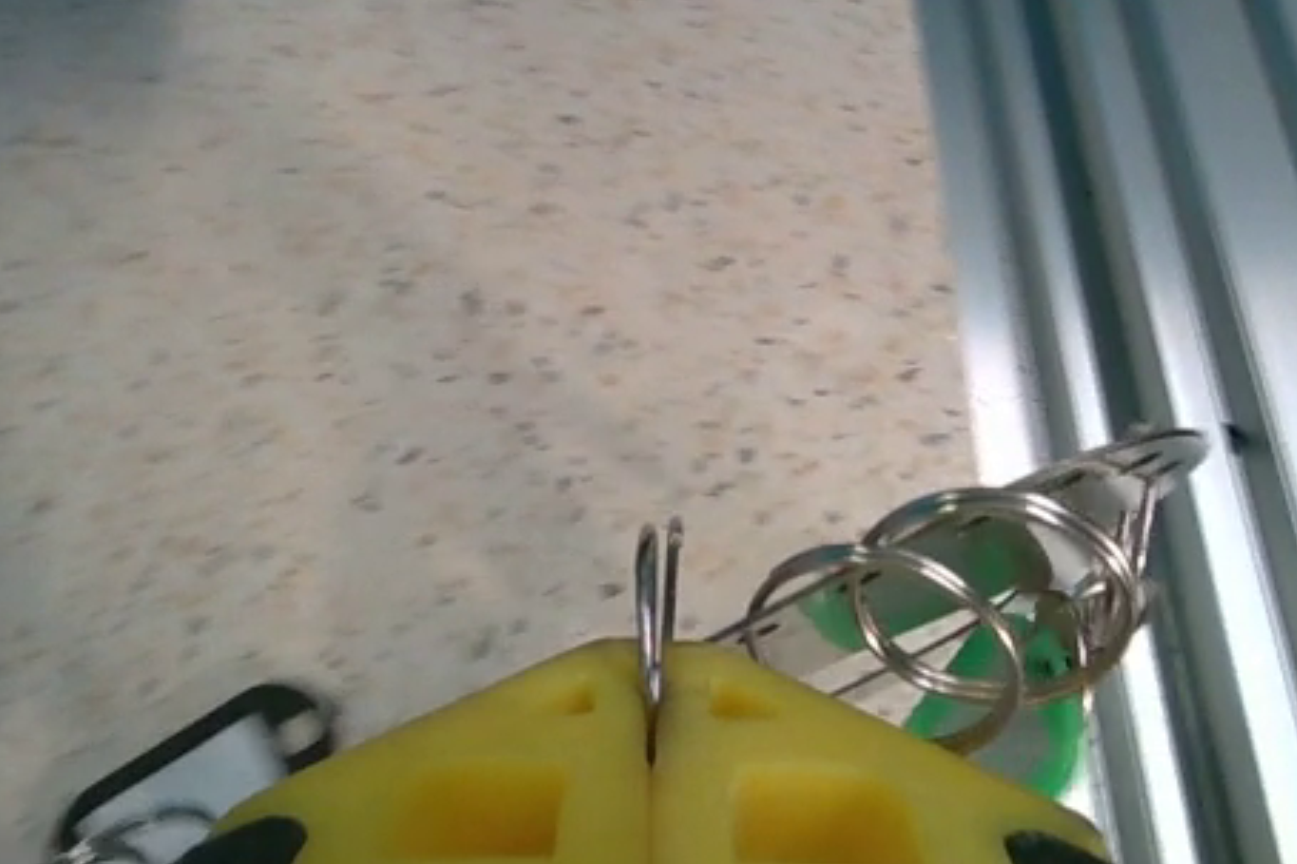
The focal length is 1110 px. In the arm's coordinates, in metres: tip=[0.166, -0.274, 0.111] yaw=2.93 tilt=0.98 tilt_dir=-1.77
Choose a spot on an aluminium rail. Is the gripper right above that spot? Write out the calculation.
Aluminium rail: at (1244, 106)
Going straight down, the gripper lands at: (672, 815)
Offset right in the picture ≈ 0.127 m
Offset up in the picture ≈ 0.142 m
Picture right, in the arm's axes = (cos(yaw), sin(yaw)) = (cos(2.93), sin(2.93)) = (-0.978, 0.210)
Picture up, in the arm's axes = (-sin(yaw), cos(yaw)) = (-0.210, -0.978)
Move = offset right × picture right + offset up × picture up = 0.127 × (-0.978, 0.210) + 0.142 × (-0.210, -0.978) = (-0.154, -0.112) m
Goal = tip + move = (0.166, -0.274) + (-0.154, -0.112) = (0.012, -0.386) m
Length of the move = √((-0.154)² + (-0.112)²) = 0.190 m
Lined up (within 0.02 m)? 0.190 ≥ 0.02, so no
